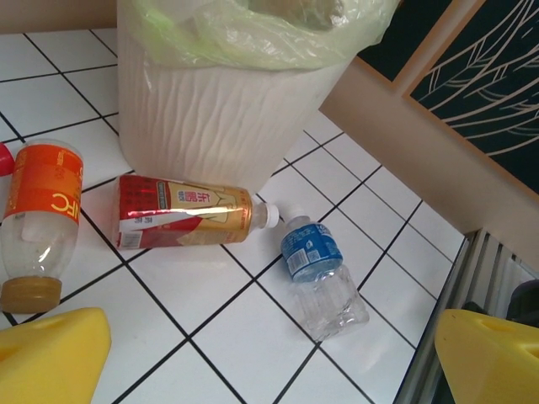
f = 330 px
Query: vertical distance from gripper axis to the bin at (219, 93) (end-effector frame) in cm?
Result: up 3.1 centimeters
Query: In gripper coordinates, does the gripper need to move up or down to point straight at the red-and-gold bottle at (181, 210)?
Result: down
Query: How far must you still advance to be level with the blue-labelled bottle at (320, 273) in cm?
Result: 23.8 centimeters
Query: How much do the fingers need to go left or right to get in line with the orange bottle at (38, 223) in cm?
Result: left 19.7 centimeters
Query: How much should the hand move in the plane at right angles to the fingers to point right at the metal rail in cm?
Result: right 18.3 centimeters, then down 27.8 centimeters
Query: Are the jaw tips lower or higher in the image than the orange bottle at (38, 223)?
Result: lower
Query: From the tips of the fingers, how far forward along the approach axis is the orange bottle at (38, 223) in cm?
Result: 17.3 centimeters
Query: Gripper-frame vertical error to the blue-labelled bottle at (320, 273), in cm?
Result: down 16.9 centimeters
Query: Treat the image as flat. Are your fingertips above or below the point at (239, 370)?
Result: above
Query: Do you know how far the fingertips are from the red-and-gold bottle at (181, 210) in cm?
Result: 25.1 centimeters
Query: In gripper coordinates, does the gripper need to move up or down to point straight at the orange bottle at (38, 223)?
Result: down
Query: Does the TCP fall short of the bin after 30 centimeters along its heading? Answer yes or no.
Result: no
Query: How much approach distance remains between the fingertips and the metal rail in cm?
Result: 20.3 centimeters
